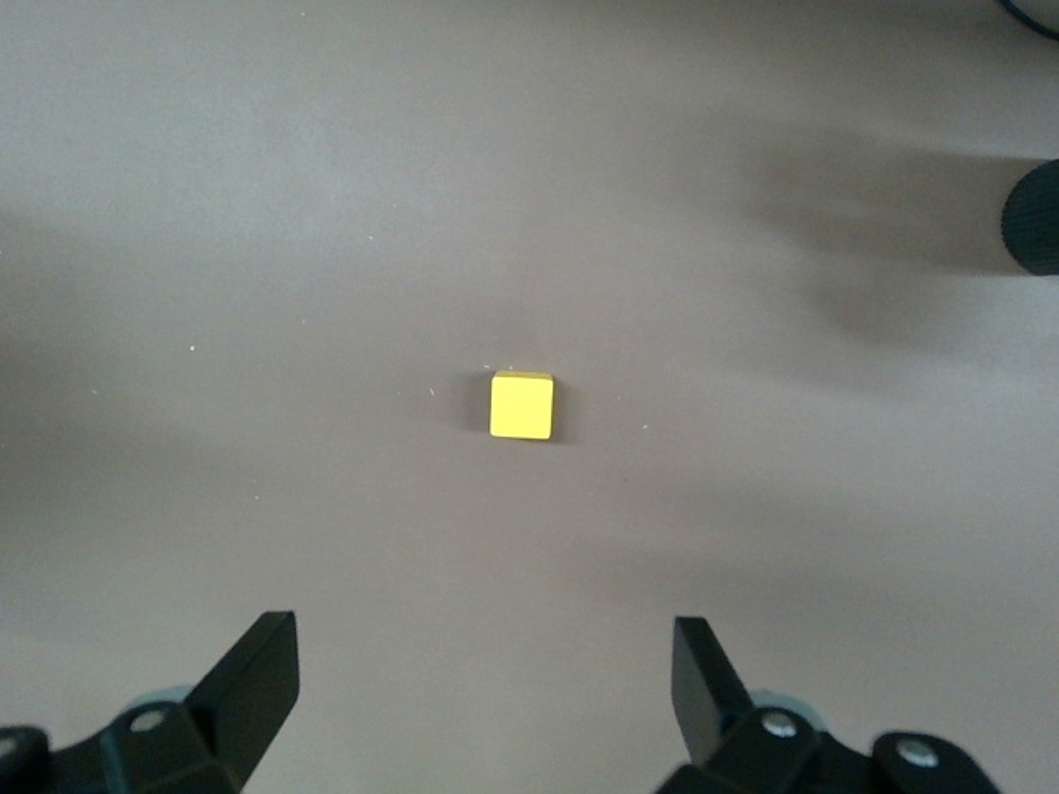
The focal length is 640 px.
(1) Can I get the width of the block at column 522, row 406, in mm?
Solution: 52 millimeters
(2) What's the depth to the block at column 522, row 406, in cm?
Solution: 52.8 centimeters
